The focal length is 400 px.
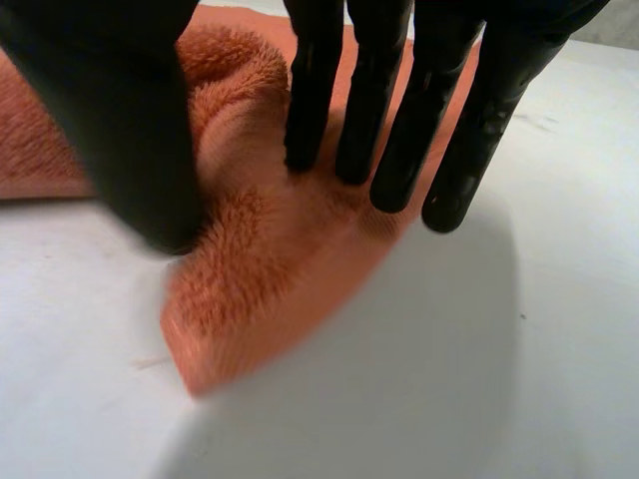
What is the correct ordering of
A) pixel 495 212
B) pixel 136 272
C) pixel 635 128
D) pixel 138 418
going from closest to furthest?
pixel 138 418, pixel 136 272, pixel 495 212, pixel 635 128

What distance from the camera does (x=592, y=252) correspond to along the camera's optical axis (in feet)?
0.497

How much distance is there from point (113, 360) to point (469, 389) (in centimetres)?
9.4

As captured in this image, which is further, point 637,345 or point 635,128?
point 635,128

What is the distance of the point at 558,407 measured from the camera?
0.330 feet

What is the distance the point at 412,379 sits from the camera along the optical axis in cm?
10.4

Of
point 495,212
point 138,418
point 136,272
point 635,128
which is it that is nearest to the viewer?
point 138,418

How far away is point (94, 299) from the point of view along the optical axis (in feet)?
0.380

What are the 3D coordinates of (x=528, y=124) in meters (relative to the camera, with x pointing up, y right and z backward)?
(0.072, 0.137, -0.251)

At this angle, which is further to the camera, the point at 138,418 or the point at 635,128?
the point at 635,128

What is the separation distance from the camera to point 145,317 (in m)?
0.113

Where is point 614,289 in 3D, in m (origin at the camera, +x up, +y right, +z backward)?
(-0.019, 0.105, -0.136)

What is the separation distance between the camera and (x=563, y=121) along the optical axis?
10.24 inches

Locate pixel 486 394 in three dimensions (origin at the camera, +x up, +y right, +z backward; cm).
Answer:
(-4.1, 4.5, -10.2)

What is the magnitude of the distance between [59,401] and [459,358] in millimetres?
104

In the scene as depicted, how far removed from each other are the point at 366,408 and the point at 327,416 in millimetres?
10

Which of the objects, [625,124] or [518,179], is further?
[625,124]

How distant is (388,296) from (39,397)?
0.322 feet

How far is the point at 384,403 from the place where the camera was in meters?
0.099

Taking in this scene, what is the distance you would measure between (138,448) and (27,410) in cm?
2.9

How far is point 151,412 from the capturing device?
0.095 metres

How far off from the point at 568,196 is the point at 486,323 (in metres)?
0.103

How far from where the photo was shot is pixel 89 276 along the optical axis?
0.121 m
